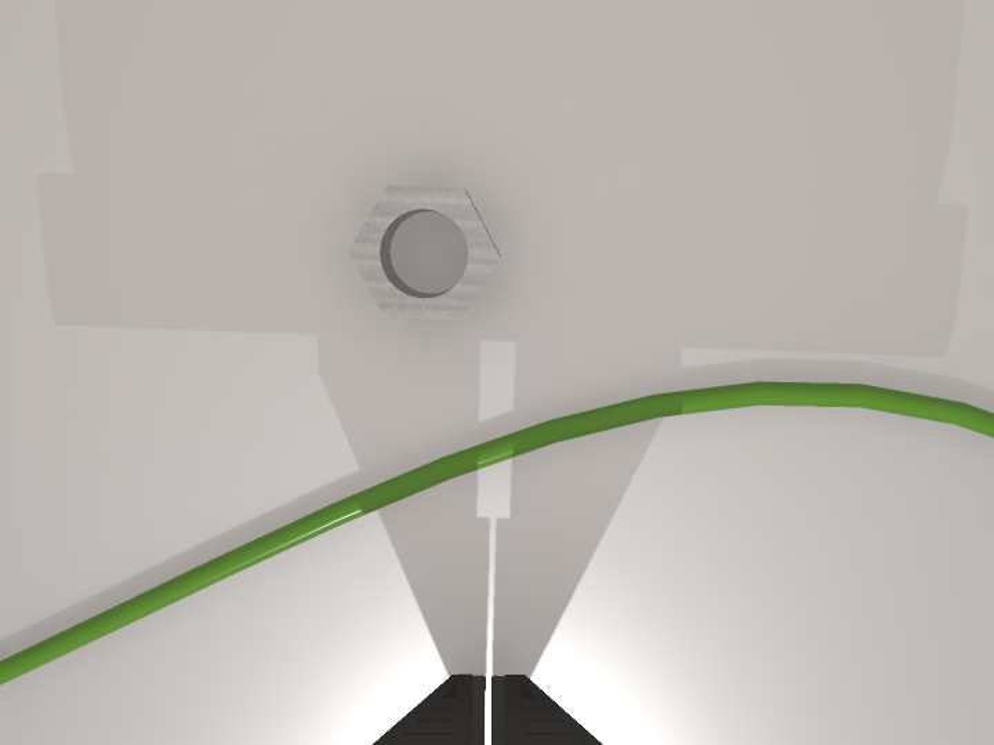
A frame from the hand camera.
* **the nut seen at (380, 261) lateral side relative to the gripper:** left
